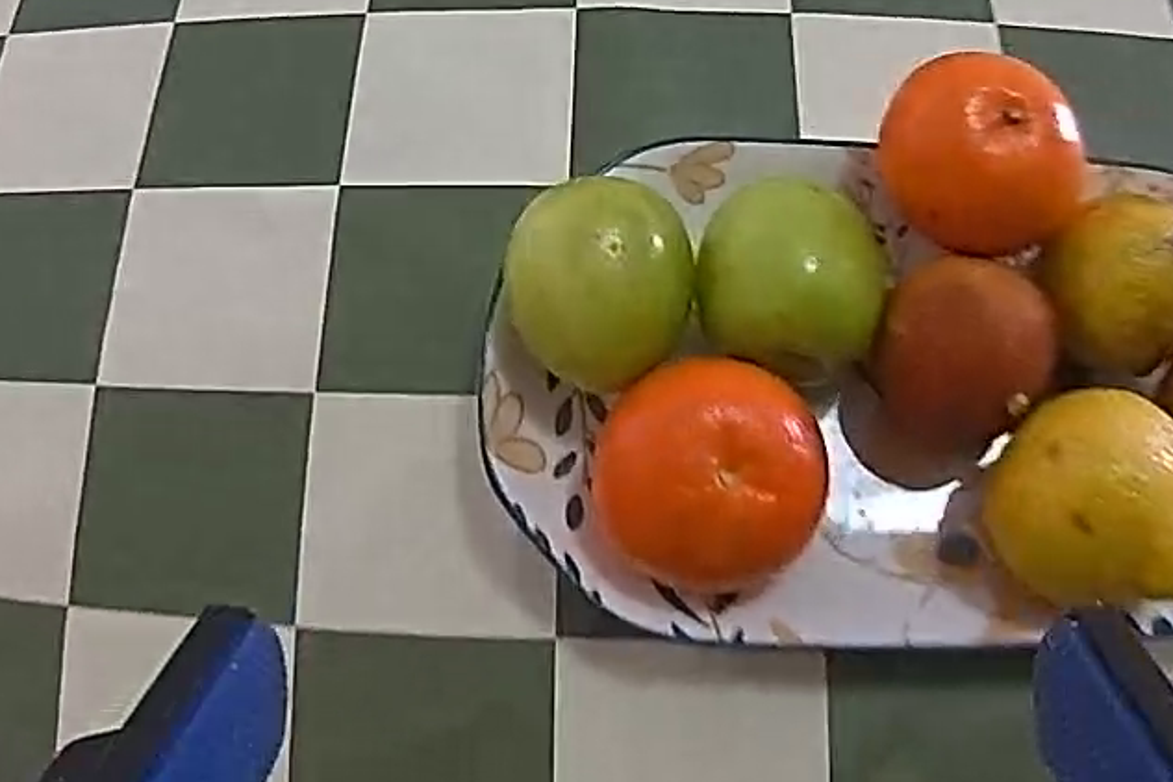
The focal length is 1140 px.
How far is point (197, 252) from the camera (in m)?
0.367
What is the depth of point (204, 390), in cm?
34.8
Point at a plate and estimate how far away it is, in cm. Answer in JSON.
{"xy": [897, 567], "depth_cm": 32.0}
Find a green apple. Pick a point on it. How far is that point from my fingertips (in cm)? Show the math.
Where the fingertips would meet: pixel (652, 605), depth ≈ 13.1 cm
Green apple: pixel (599, 275), depth ≈ 30.1 cm
Ahead = object depth - fingertip depth = 30.1 - 13.1 = 17.0 cm
Right of the fingertips ≈ -1.4 cm
Down from the fingertips ≈ -4.4 cm
Straight-line distance = √(ahead² + right² + down²) = √(17.0² + (-1.4)² + (-4.4)²) = 17.6 cm
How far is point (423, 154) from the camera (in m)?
0.383
